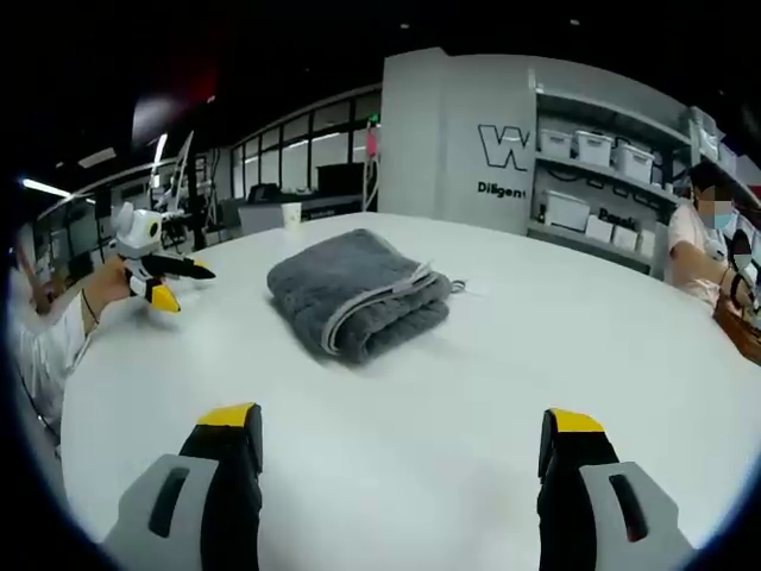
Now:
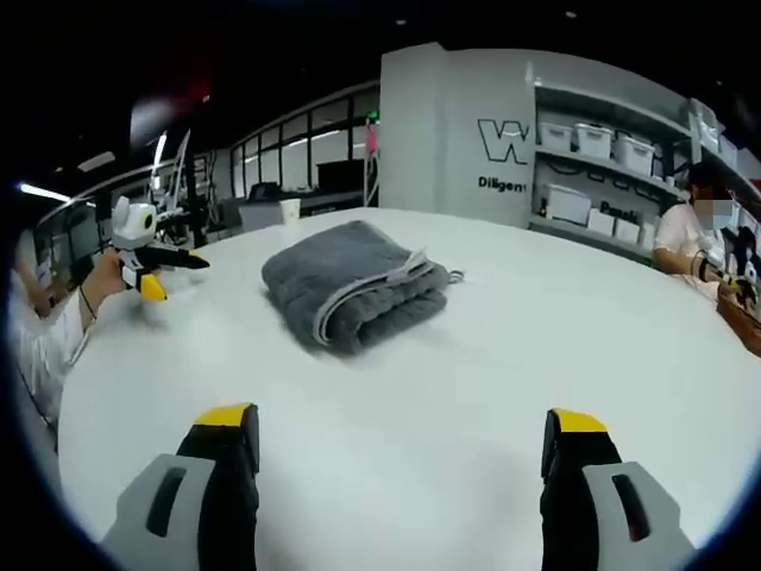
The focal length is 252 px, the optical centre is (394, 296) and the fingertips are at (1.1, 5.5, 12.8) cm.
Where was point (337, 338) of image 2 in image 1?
[345, 348]
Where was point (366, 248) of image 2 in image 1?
[371, 258]
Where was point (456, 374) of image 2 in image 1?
[459, 382]
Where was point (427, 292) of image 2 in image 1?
[431, 302]
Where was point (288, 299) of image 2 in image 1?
[295, 309]
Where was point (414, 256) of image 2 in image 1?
[421, 268]
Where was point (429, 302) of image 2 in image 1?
[432, 312]
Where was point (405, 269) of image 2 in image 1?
[411, 281]
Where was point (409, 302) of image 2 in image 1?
[414, 313]
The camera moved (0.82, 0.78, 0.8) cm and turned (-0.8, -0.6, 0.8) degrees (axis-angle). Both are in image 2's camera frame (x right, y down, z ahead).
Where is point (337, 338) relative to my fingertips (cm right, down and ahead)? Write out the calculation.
Same point in image 1: (345, 348)
Lens distortion: small
Corrected for the turn = (345, 348) rotated by (0.8, 0.6, -0.8) degrees = (349, 345)
Parallax in x = 349 - 337 = 12 px
Pixels from centre = 349 - 394 = -45 px
Depth = (focal length * move right - pixels from centre * move ahead) / parallax = (252 * 0.82 - (-45) * 0.8) / 12 = (206.64 - (-36)) / 12 = 242.64 / 12 = 20.2 cm
Right of the camera ~ -4.8 cm
Down from the camera ~ 3.5 cm
From the fingertips = (right, down, depth) - fingertips = (-4.8, 3.5, 20.2) - (1.1, 5.5, 12.8) = (-5.9, -2.0, 7.4) cm
Is that point where the fingertips would close? no
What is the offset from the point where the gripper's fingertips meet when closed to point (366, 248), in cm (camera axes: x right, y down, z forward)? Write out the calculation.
Same point in image 1: (371, 258)
Lens distortion: small
Corrected for the turn = (371, 258) rotated by (0.8, 0.6, -0.8) degrees = (373, 255)
Parallax in x = 373 - 366 = 7 px, too small to triangulate
Estimated depth ~ 31.4 cm
Right of the camera ~ -3.6 cm
Down from the camera ~ -6.1 cm
From the fingertips = (right, down, depth) - fingertips = (-3.6, -6.1, 31.4) - (1.1, 5.5, 12.8) = (-4.7, -11.6, 18.6) cm
Is that point where the fingertips would close? no
